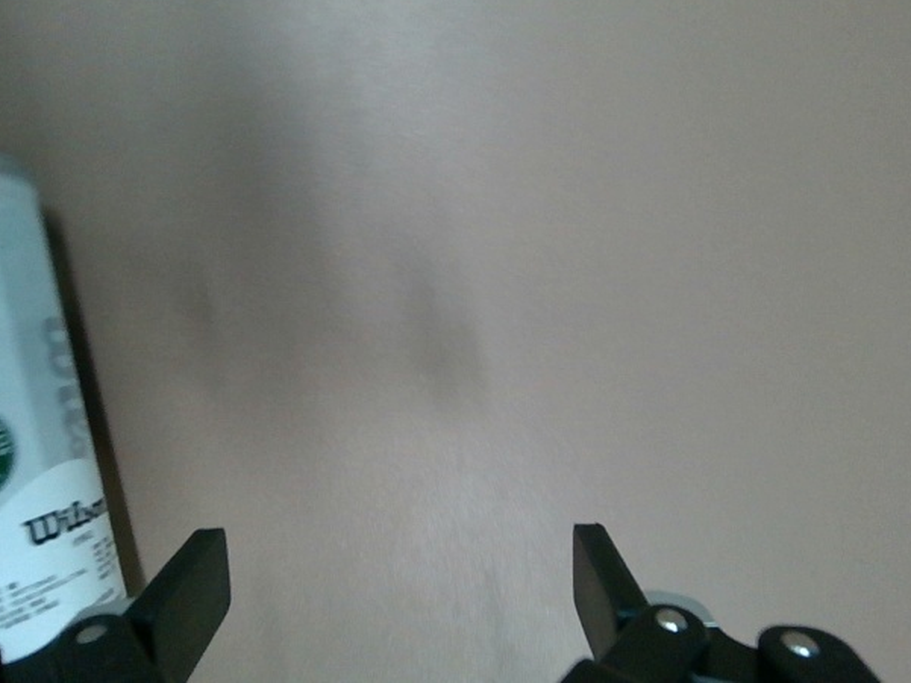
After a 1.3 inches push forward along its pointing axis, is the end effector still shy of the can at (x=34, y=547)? no
